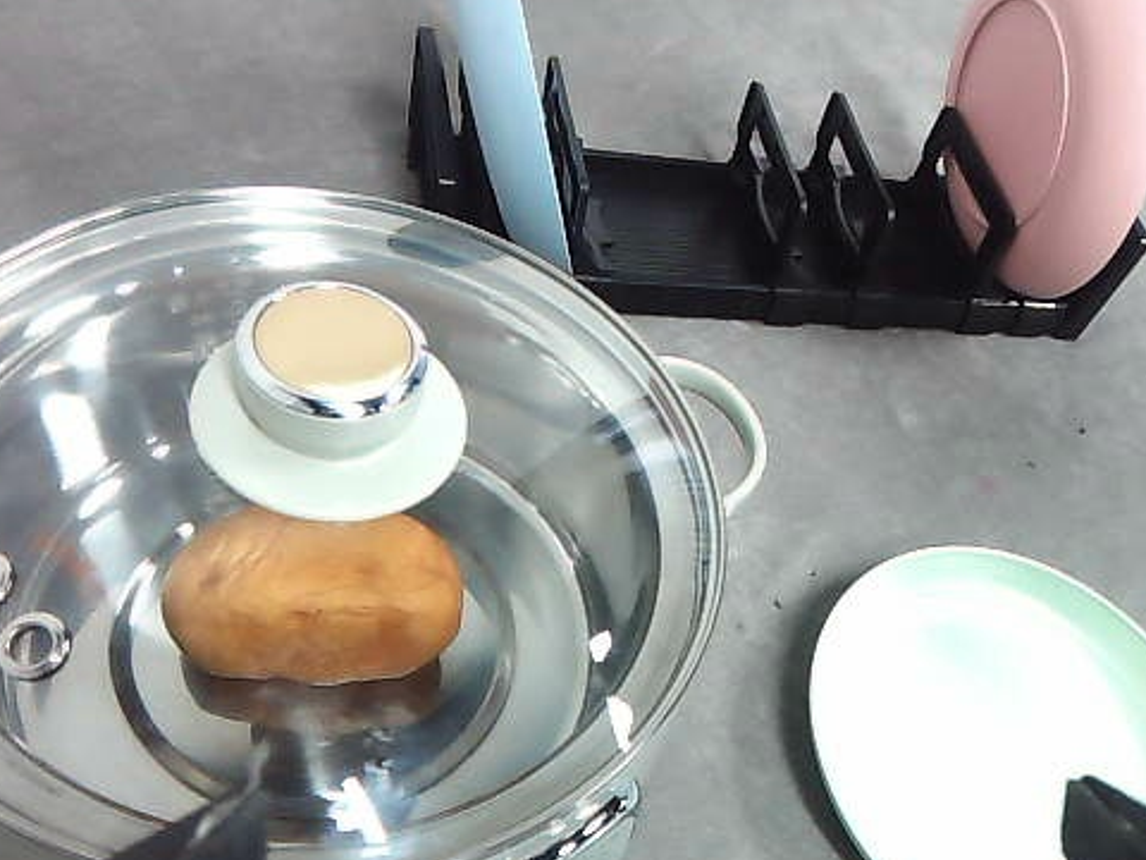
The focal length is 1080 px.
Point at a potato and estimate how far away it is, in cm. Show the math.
Position in the image: (270, 598)
Endpoints: (163, 588), (459, 606)
Apparent span = √((459 − 163)² + (606 − 588)²) = 297 px
Physical span ≈ 9.2 cm
Distance = focal length × physical span ÷ apparent span = 1080 × 9.2 ÷ 297 = 33.5 cm
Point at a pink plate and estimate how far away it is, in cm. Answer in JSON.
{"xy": [1056, 84], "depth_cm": 55.1}
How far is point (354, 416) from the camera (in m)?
0.270
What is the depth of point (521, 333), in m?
0.397
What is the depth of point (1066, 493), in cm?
60.9
